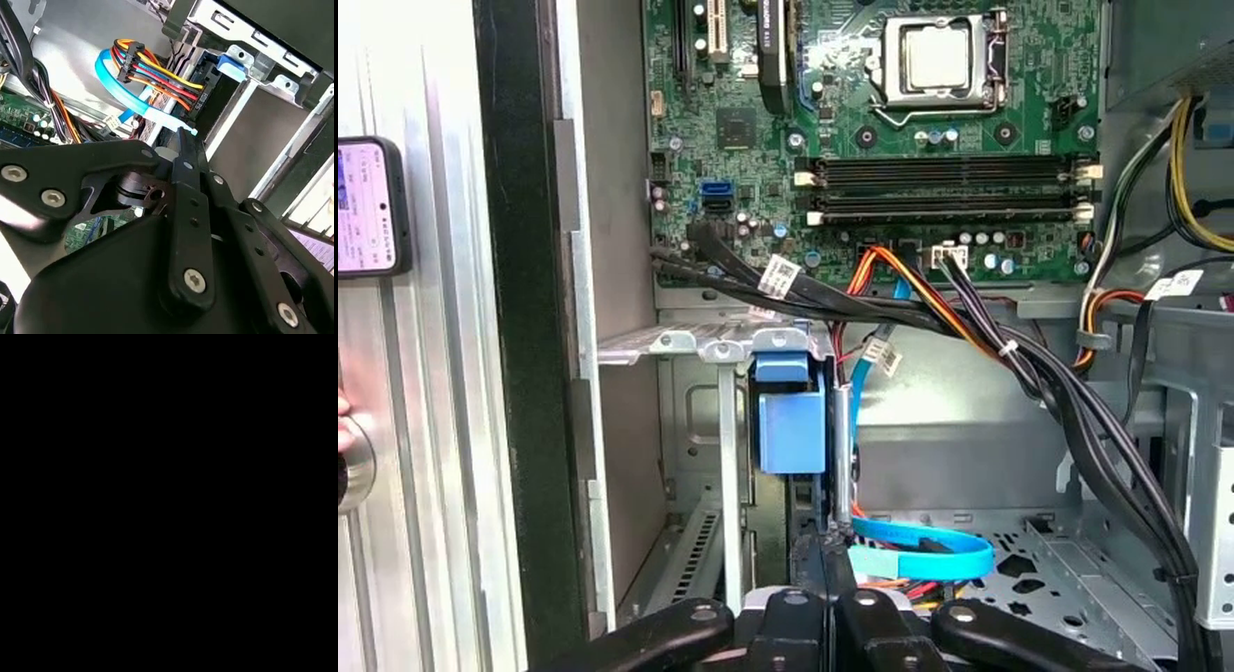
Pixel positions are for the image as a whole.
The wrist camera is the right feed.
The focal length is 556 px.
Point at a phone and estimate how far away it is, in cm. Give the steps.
Pixel: (367, 202)
Edge pixels: (375, 136), (375, 276)
Apparent size = 276 - 136 = 140 px
True size ≈ 8.0 cm
Distance = focal length · true size / apparent size = 556 · 8.0 / 140 = 31.8 cm
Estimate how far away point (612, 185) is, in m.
0.249
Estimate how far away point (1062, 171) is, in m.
0.293
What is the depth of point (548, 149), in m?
0.155
